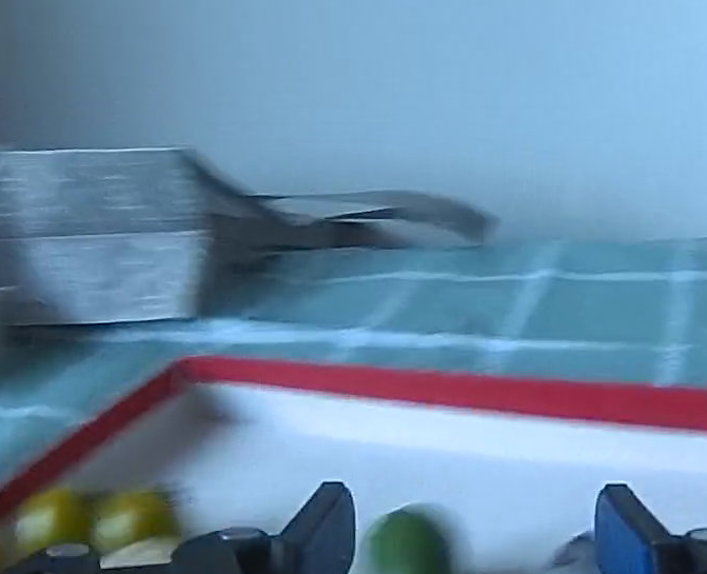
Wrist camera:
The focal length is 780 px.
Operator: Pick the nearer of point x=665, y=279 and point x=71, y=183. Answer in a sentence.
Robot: Point x=665, y=279 and point x=71, y=183 differ in depth, and the closer of them is point x=665, y=279.
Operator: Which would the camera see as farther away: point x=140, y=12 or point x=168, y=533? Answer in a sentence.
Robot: Comparing point x=140, y=12 with point x=168, y=533, the object at greater depth is point x=140, y=12.
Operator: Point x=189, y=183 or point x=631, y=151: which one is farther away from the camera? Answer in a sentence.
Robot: Of point x=189, y=183 and point x=631, y=151, the camera is farther from point x=631, y=151.
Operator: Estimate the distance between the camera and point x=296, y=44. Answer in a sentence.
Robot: From the look of it, point x=296, y=44 is 0.755 m from the camera.
